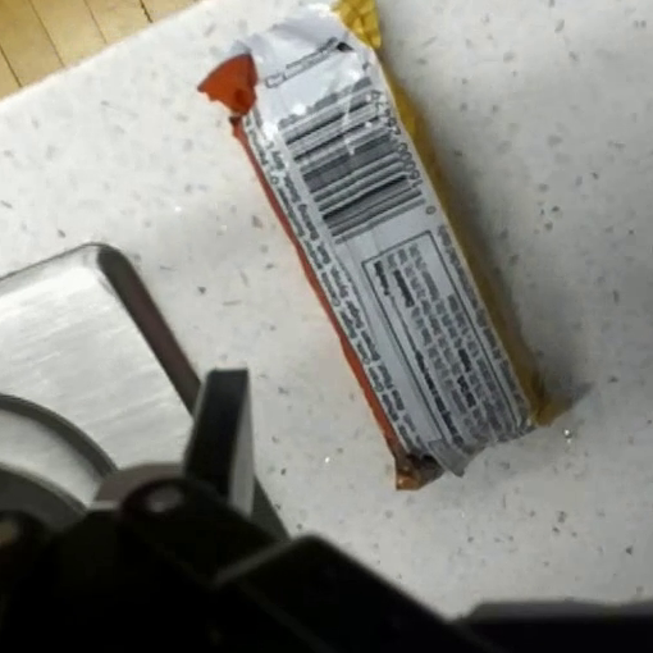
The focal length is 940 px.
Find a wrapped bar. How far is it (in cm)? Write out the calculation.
Position in the image: (393, 251)
Opposite edges: (276, 23), (487, 445)
Apparent size = √((487 − 276)² + (445 − 23)²) = 472 px
Real size ≈ 11.6 cm
Distance = focal length × real size / apparent size = 940 × 11.6 / 472 = 23.1 cm
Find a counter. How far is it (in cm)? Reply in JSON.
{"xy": [651, 218], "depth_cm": 23.8}
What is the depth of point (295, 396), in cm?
25.9
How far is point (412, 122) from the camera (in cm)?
22.0
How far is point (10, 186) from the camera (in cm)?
25.2
